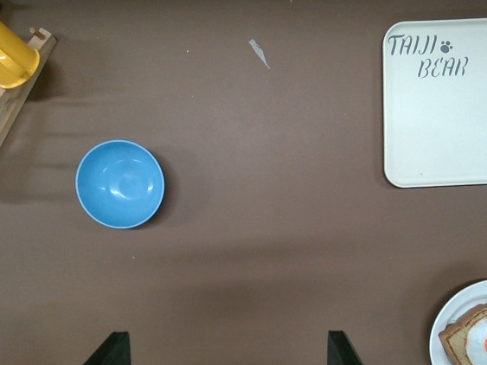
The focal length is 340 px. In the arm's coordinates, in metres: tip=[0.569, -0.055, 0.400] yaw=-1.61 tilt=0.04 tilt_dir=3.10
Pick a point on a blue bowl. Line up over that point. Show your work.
Blue bowl: at (121, 183)
Where the gripper would land: (245, 218)
Error right in the picture: about -0.200 m
Error up in the picture: about 0.062 m
Picture right, in the arm's axes = (cos(yaw), sin(yaw)) = (cos(-1.61), sin(-1.61)) = (-0.039, -0.999)
Picture up, in the arm's axes = (-sin(yaw), cos(yaw)) = (0.999, -0.039)
Move = error right * picture right + error up * picture up = -0.200 * (-0.039, -0.999) + 0.062 * (0.999, -0.039) = (0.070, 0.197) m
New position = tip + move = (0.569, -0.055) + (0.070, 0.197) = (0.639, 0.142) m
Length of the move = sqrt(0.070^2 + 0.197^2) = 0.209 m
Lined up already (within 0.02 m)? 0.209 >= 0.02, so no
